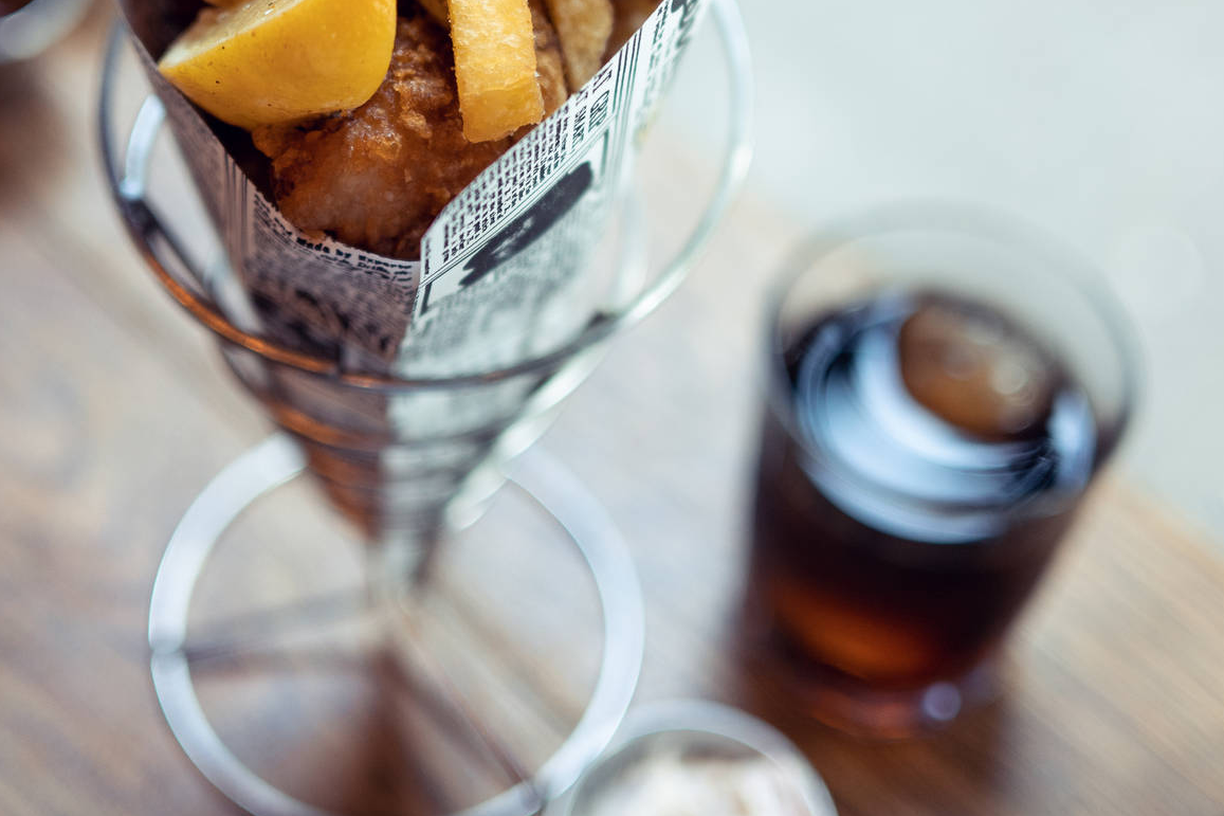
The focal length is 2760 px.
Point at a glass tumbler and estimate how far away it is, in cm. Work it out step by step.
Pixel: (925, 455)
Endpoints: (852, 727), (985, 219)
Apparent size = sqrt((985 - 852)^2 + (727 - 219)^2) = 525 px
Physical size: about 10.7 cm
Distance = focal length * physical size / apparent size = 2760 * 10.7 / 525 = 56.3 cm
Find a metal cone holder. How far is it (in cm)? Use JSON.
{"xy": [386, 477], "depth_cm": 52.7}
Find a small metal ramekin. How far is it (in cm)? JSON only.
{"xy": [719, 743], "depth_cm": 55.2}
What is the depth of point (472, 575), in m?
0.592
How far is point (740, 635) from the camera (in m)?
0.579
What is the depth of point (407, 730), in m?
0.566
